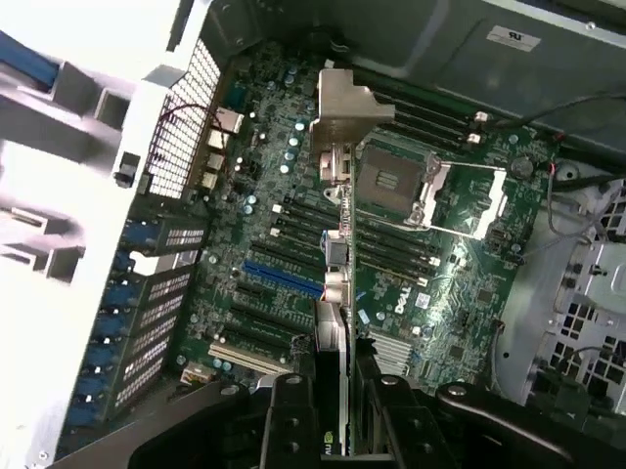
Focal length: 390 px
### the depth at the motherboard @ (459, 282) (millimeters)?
It's about 356 millimetres away.

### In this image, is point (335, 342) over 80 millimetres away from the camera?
yes

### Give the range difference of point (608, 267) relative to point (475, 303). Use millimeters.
Around -82 millimetres, I think.

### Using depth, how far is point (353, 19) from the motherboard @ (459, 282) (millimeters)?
I'd say 242 millimetres.

